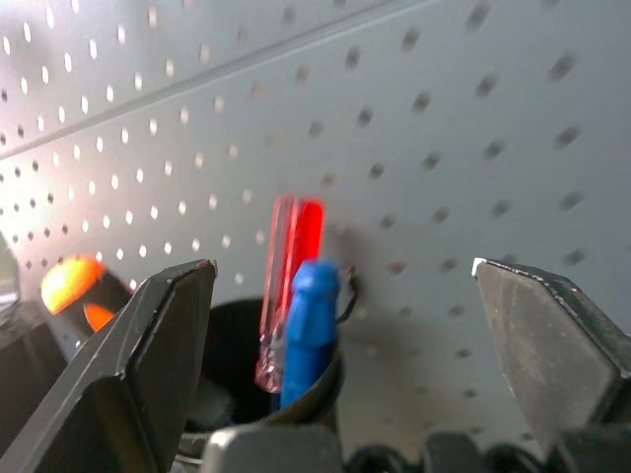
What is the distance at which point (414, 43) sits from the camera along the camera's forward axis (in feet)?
0.50

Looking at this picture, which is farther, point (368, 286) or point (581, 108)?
point (368, 286)

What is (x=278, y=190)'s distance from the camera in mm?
208

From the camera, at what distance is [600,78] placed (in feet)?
0.43

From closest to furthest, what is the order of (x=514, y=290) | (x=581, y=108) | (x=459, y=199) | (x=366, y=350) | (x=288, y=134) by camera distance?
(x=514, y=290) → (x=581, y=108) → (x=459, y=199) → (x=288, y=134) → (x=366, y=350)

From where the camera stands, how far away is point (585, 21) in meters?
0.13

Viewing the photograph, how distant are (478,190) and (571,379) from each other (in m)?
0.11

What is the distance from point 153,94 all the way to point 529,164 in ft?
0.64

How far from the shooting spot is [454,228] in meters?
0.17

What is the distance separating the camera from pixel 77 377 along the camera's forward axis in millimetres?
61

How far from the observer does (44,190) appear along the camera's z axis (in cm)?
29.9

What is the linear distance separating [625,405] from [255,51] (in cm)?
18.5

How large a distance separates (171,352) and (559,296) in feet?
0.25

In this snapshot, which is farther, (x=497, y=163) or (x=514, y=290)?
(x=497, y=163)

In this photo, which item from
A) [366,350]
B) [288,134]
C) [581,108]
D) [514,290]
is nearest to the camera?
[514,290]

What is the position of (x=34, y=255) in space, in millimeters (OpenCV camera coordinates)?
(-248, 15, 340)

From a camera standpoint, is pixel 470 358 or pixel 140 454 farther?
pixel 470 358

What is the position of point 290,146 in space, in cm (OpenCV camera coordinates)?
(-1.2, -4.6, 19.4)

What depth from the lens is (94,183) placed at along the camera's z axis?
27.2 cm

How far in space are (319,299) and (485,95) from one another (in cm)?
10.1

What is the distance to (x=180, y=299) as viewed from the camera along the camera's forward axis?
80 mm

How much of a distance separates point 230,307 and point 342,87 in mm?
123

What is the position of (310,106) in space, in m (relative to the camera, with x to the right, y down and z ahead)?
(-0.002, -0.062, 0.182)
